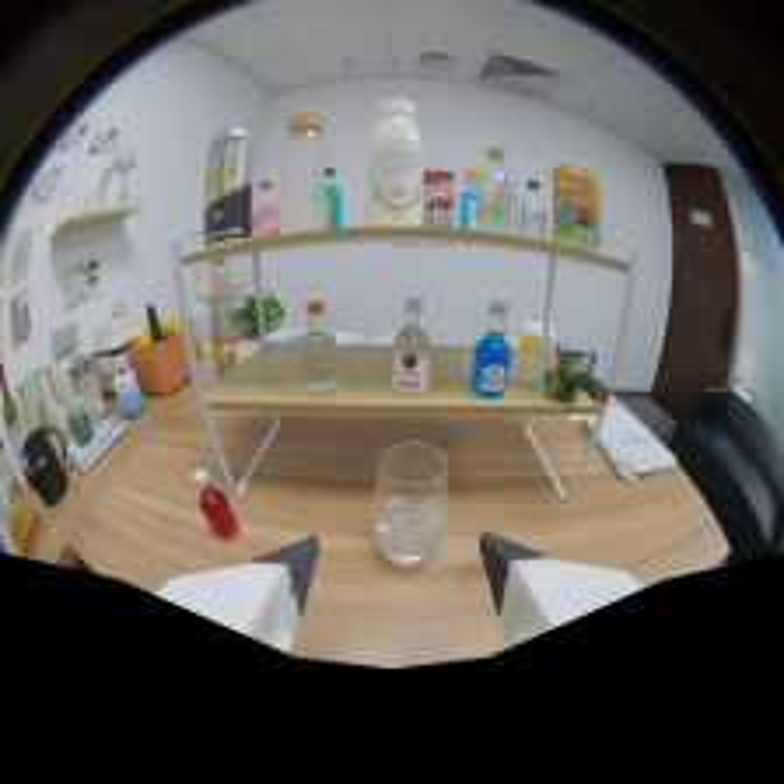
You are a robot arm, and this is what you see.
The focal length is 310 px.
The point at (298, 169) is 40 centimeters above the table.
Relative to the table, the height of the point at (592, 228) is 35 centimeters.
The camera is 31 centimeters above the table.
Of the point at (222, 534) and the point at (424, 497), the point at (424, 497) is higher.
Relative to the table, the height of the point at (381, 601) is 0 centimeters.
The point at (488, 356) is 21 centimeters above the table.
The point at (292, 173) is 39 centimeters above the table.
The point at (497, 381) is 18 centimeters above the table.
